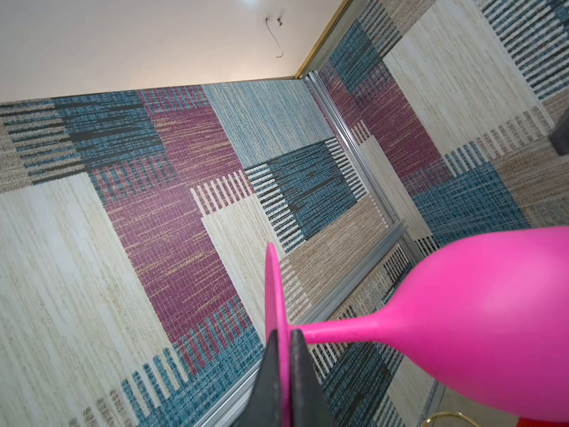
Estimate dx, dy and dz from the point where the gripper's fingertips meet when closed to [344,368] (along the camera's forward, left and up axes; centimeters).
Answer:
(46.5, -13.8, -28.8)

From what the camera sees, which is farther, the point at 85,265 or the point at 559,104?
the point at 559,104

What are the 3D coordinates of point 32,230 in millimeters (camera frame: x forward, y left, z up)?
(351, 360, -23)

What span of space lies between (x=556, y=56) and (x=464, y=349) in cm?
65.4

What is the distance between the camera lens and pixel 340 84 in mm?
776

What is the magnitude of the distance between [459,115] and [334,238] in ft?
1.404

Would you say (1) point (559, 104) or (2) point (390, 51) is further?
(2) point (390, 51)

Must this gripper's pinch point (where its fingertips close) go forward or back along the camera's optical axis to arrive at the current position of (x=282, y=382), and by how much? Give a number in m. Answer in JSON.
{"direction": "back", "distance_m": 0.023}

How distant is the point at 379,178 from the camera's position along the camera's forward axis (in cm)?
80.7

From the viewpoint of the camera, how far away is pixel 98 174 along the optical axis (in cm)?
41.3

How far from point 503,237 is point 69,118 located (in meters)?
0.589

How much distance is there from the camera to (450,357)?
10.2cm

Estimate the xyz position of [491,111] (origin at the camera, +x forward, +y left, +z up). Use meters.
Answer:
(0.535, -0.479, 0.222)

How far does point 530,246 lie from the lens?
10.8 centimetres

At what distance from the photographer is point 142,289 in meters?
0.400

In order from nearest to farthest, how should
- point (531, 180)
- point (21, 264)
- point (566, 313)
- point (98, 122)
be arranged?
1. point (566, 313)
2. point (21, 264)
3. point (98, 122)
4. point (531, 180)

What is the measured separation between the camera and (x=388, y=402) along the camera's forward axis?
59.1 centimetres

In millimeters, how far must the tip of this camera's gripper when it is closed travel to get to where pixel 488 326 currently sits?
81

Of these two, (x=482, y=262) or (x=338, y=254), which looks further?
(x=338, y=254)

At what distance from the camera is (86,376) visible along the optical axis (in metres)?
0.339

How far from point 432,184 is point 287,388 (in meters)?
0.769

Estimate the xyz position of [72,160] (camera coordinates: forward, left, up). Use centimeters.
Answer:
(40.0, 34.9, 8.3)

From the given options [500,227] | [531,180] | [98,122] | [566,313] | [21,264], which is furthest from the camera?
[500,227]

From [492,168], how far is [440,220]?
0.190 m

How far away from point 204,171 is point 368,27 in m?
0.583

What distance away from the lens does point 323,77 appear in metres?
0.812

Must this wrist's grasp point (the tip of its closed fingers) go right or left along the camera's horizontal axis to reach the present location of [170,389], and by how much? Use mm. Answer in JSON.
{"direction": "left", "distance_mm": 180}
